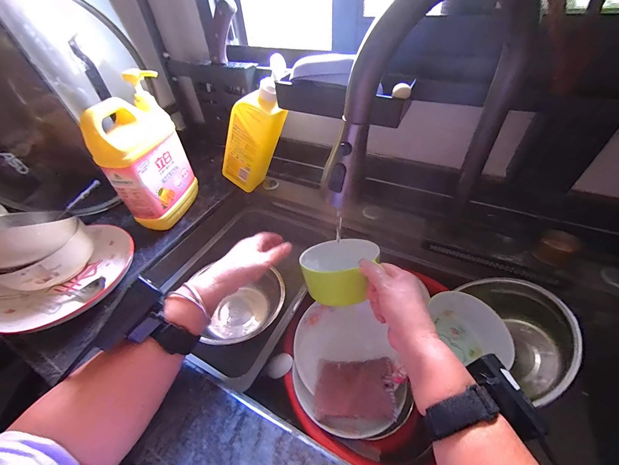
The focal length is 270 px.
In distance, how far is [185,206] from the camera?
1.702ft

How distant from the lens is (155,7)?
52.4 cm

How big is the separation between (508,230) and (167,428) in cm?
54.9

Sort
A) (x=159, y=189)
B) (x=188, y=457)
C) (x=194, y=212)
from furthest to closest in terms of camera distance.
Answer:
(x=194, y=212)
(x=159, y=189)
(x=188, y=457)

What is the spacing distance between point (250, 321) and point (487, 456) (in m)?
0.409

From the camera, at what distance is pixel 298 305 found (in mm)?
454

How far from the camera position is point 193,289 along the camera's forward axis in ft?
0.975

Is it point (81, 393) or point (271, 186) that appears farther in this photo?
point (271, 186)

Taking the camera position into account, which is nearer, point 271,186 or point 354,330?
point 354,330

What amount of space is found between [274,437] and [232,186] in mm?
460

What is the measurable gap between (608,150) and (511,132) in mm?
160

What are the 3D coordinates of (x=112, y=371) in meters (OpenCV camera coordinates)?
(-0.184, 0.130, 0.248)

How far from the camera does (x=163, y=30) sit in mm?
552

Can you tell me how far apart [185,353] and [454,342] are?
0.379 metres

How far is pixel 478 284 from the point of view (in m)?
0.418

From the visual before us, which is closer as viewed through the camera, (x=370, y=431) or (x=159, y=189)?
(x=370, y=431)

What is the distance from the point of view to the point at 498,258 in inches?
16.86

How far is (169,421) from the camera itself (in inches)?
11.40

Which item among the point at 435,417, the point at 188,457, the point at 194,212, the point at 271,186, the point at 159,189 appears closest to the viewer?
the point at 435,417

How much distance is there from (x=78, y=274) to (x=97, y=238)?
0.229ft

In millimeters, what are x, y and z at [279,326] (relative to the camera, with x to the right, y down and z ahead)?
(-49, 153, 431)

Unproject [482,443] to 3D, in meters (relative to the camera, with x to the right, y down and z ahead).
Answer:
(0.133, 0.163, 0.205)

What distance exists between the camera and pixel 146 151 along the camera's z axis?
413 millimetres
